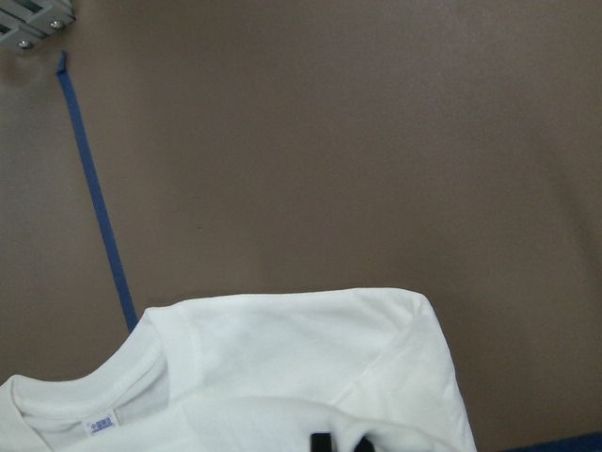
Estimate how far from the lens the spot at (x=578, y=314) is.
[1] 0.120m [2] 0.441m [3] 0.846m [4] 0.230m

[4] 0.230m

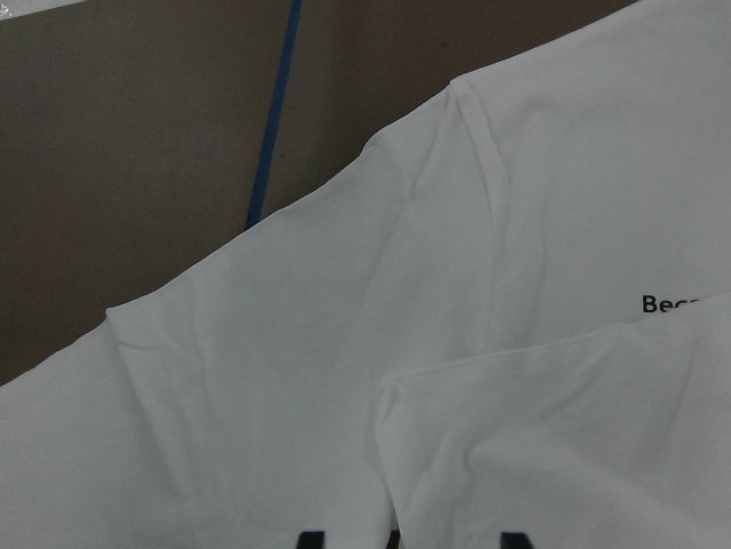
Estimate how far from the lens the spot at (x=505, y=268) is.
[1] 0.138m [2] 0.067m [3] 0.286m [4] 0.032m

[3] 0.286m

